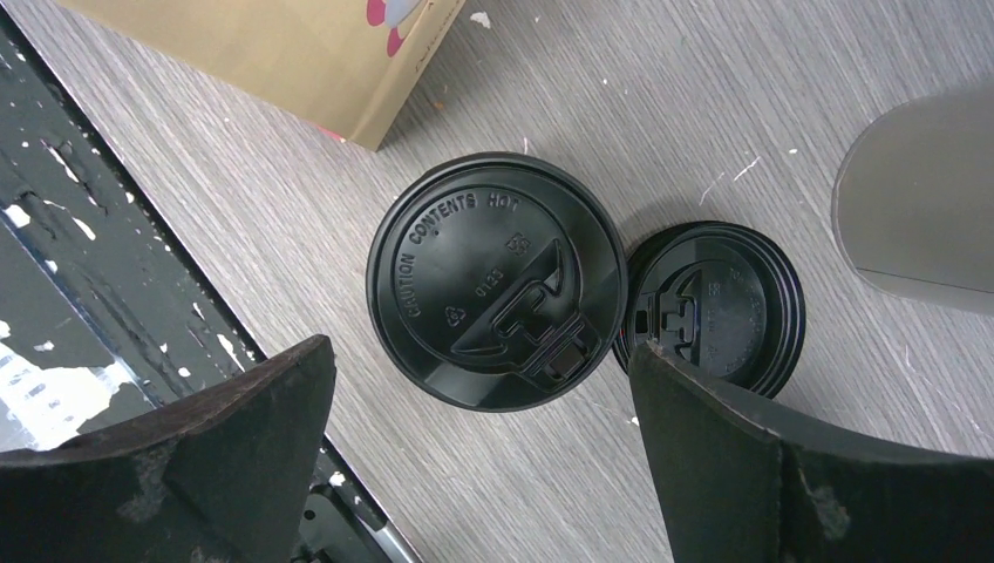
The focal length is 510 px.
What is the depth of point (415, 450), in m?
0.282
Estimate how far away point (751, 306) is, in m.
0.250
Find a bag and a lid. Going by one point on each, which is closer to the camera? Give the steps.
Bag: pixel (329, 58), depth ≈ 13.5 cm
Lid: pixel (498, 280), depth ≈ 16.4 cm
Compare the depths: 13.5 < 16.4
Closer to the camera: bag
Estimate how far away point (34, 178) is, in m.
0.256
